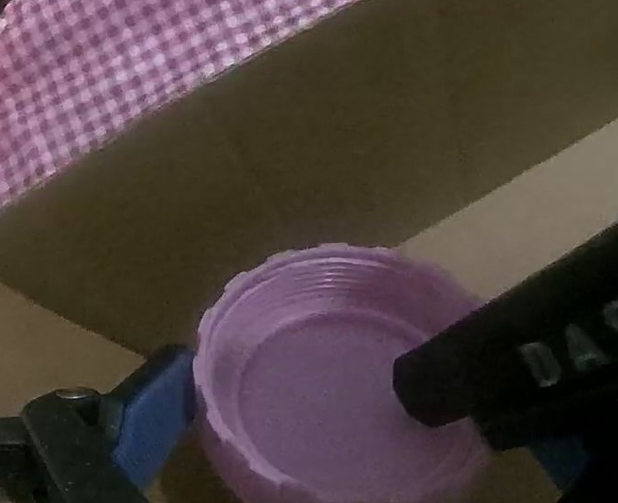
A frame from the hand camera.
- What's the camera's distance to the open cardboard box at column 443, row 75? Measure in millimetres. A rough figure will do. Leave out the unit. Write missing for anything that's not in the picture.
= 168
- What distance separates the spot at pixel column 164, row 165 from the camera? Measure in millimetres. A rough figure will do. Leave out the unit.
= 149
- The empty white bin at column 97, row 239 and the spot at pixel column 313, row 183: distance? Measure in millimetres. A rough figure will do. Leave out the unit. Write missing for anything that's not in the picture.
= missing
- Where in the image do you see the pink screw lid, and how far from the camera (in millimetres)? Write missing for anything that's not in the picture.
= column 314, row 403, 144 millimeters
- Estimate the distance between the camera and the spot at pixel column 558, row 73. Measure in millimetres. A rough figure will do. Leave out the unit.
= 188
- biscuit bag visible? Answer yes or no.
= no
